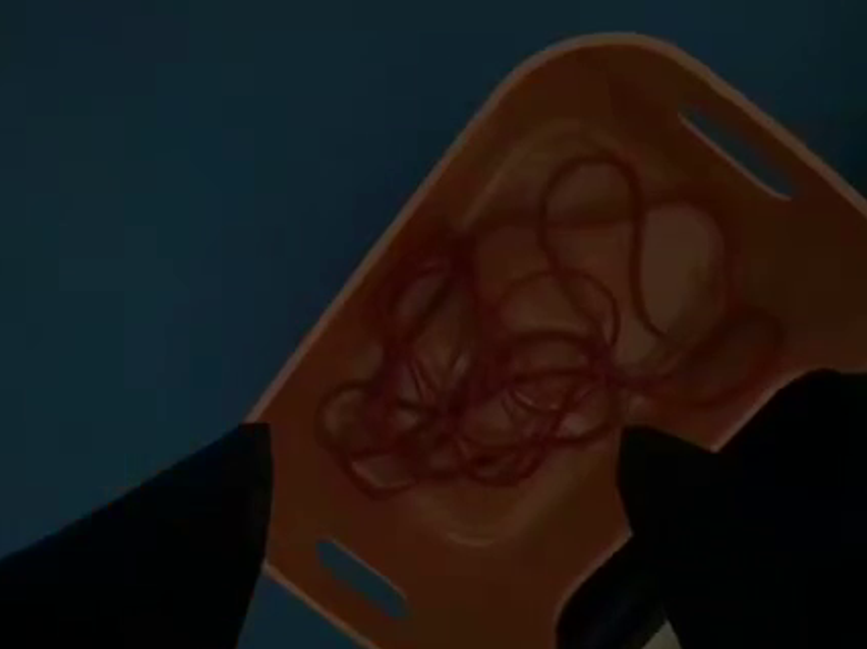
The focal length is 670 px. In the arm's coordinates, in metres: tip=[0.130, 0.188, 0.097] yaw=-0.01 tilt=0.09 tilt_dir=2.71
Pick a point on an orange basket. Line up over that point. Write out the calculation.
Orange basket: at (835, 241)
Going straight down, the gripper lands at: (452, 300)
Gap right in the picture ~ 0.084 m
Gap up in the picture ~ 0.027 m
Picture right, in the arm's axes = (cos(yaw), sin(yaw)) = (cos(-0.01), sin(-0.01)) = (1.000, -0.010)
Picture up, in the arm's axes = (-sin(yaw), cos(yaw)) = (0.010, 1.000)
Move = gap right * picture right + gap up * picture up = 0.084 * (1.000, -0.010) + 0.027 * (0.010, 1.000) = (0.084, 0.026) m
New position = tip + move = (0.130, 0.188) + (0.084, 0.026) = (0.214, 0.214) m
Distance to move = sqrt(0.084**2 + 0.026**2) = 0.088 m
Already lined up (within 0.02 m)? 0.088 >= 0.02, so no
